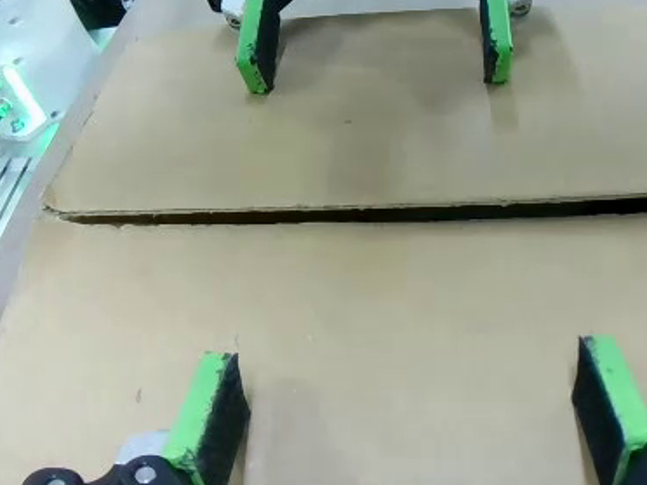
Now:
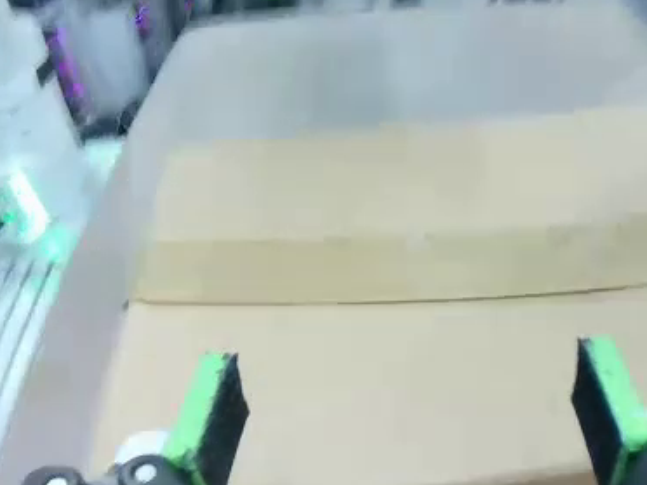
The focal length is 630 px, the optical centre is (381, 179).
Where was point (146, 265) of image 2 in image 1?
[59, 196]
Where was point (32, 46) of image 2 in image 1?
out of view
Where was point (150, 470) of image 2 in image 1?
on the gripper
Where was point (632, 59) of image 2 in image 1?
out of view
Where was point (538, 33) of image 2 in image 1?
out of view
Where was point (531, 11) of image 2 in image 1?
out of view
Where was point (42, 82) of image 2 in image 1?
out of view
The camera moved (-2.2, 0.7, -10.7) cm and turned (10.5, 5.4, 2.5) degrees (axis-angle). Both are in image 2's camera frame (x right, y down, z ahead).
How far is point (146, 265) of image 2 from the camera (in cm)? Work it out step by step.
Same point in image 1: (59, 196)
Lens distortion: too large to triangulate
Depth ≈ 31.3 cm
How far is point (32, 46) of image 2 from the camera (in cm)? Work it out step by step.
Same point in image 1: out of view, so can't triangulate
Depth ≈ 61.3 cm
